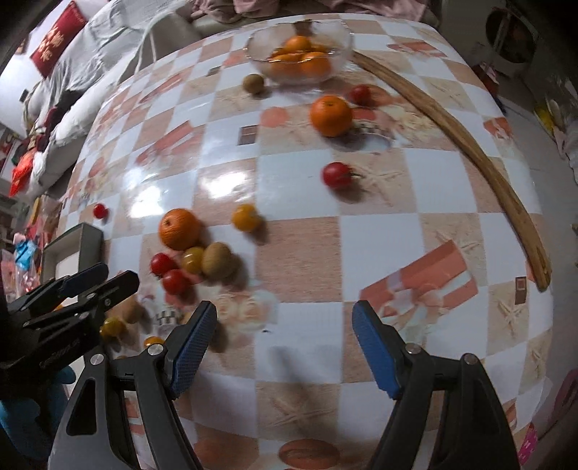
Input: Tell me the distance from the viewpoint to the surface at (359,379).
A: 7 cm B: 14 cm
Output: B
Input: The surface at (310,201) is less than 8.9 cm from camera, true?
A: No B: Yes
Output: A
Input: Work out which of the surface at (312,96) and the surface at (284,291) is closer to the camera.
A: the surface at (284,291) B: the surface at (312,96)
Output: A
Input: What depth would a depth sensor at the camera report for the surface at (456,158)?
A: 15 cm B: 8 cm
Output: A
